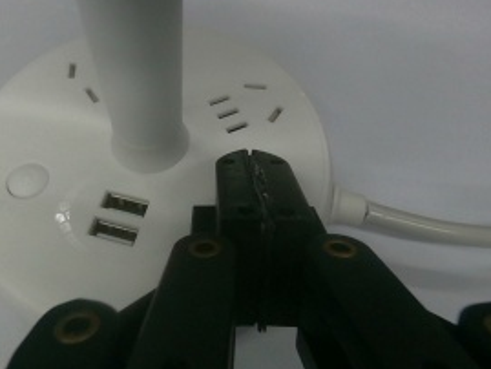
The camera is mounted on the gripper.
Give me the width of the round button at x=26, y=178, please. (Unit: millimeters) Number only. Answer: 11
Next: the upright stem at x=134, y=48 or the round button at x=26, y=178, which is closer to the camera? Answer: upright stem
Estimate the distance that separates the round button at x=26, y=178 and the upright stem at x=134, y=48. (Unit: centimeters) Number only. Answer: 5.9
